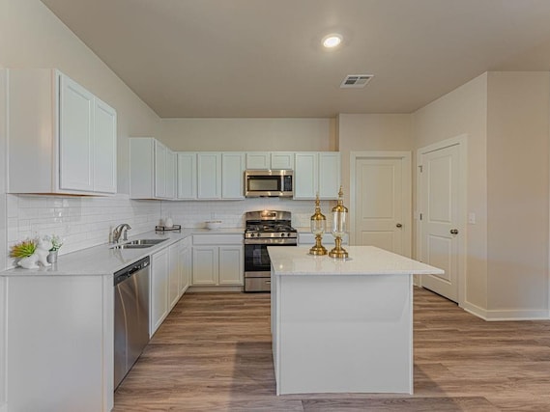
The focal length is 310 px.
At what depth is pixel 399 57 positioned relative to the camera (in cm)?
305

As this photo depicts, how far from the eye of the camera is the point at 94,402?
1824mm

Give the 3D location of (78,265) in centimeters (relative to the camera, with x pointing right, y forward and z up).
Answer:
(-128, 201, -39)

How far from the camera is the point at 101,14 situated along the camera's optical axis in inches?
91.0

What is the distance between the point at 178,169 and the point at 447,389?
4.17m

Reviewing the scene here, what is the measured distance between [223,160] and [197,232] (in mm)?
1171

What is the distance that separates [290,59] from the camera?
3053 millimetres

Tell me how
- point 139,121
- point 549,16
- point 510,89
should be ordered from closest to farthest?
point 549,16 → point 510,89 → point 139,121

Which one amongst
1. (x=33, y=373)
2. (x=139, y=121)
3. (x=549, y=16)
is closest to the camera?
(x=33, y=373)

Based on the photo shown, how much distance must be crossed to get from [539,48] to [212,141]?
4.18m

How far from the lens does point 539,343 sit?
2891 mm

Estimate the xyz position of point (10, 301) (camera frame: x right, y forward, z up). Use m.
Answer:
(-1.58, 1.83, -0.57)

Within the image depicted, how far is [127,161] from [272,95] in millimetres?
1989

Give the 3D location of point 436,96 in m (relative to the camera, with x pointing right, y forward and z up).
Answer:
(2.15, 4.17, 1.47)

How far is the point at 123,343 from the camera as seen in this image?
2166mm

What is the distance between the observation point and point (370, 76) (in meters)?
3.50

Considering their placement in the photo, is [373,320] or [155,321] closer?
[373,320]

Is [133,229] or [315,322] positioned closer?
[315,322]

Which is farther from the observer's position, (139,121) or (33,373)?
(139,121)

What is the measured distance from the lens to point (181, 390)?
2.17 m

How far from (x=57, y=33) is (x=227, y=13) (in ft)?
4.35

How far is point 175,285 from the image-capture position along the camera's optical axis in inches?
143

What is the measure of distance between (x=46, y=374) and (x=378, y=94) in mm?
4281
